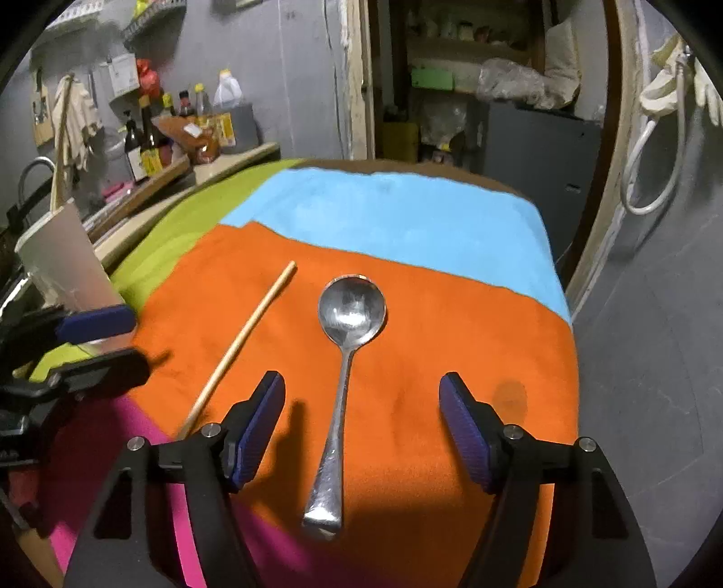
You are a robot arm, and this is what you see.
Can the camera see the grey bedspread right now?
nope

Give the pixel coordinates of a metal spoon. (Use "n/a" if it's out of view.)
column 348, row 344

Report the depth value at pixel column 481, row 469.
67 millimetres

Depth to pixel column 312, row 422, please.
133 millimetres

